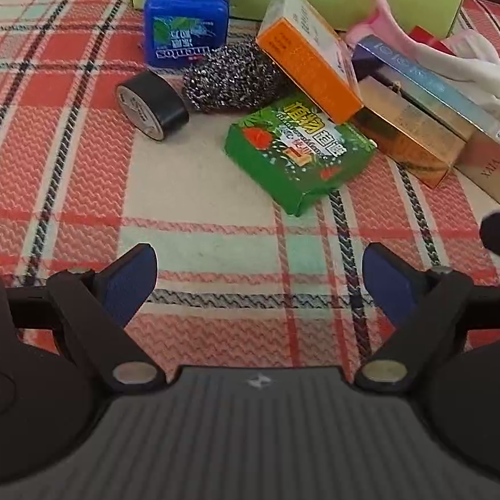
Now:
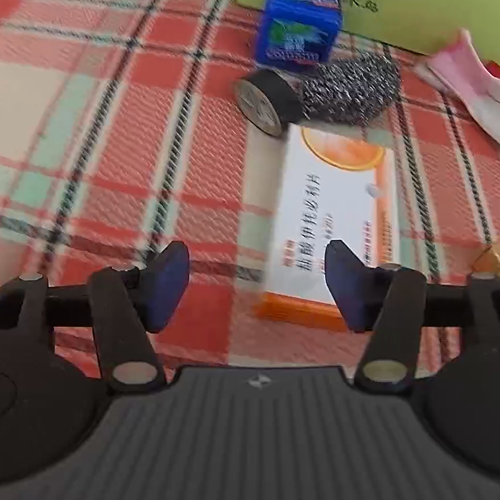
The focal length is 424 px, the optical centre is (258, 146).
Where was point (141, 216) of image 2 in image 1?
[22, 240]
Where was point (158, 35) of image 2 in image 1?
[51, 53]
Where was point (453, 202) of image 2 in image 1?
[375, 187]
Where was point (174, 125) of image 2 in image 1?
[58, 143]
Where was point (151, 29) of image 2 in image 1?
[44, 48]
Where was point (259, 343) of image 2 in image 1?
hidden
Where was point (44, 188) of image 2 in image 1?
out of view
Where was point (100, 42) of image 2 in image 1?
out of view
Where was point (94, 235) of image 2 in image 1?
out of view
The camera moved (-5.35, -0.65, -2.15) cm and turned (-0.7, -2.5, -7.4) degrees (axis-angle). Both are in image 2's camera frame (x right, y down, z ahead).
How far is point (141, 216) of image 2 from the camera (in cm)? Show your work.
Match in image 1: (22, 240)
Lens distortion: too large to triangulate
Depth by eye ≈ 20.8 cm
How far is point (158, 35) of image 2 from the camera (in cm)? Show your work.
Match in image 1: (51, 53)
Lens distortion: too large to triangulate
Depth by eye ≈ 30.6 cm
